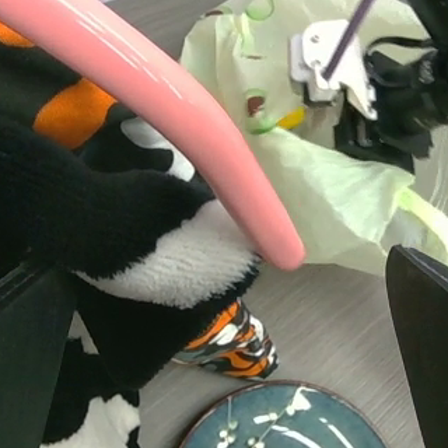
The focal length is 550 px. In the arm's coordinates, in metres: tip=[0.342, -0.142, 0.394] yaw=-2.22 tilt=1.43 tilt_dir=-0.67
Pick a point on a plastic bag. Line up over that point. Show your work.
Plastic bag: at (356, 209)
Going straight down, the gripper lands at: (231, 255)
Gap right in the image ~ 0.135 m
Gap up in the image ~ 0.141 m
Image right, in the arm's axes = (cos(yaw), sin(yaw)) = (cos(-2.22), sin(-2.22)) = (-0.605, -0.797)
Image up, in the arm's axes = (-sin(yaw), cos(yaw)) = (0.797, -0.605)
Move = gap right * image right + gap up * image up = 0.135 * (-0.605, -0.797) + 0.141 * (0.797, -0.605) = (0.031, -0.193) m
New position = tip + move = (0.342, -0.142) + (0.031, -0.193) = (0.373, -0.335) m
Distance to move = sqrt(0.031**2 + (-0.193)**2) = 0.195 m
Lined up already (within 0.02 m)? 0.195 >= 0.02, so no
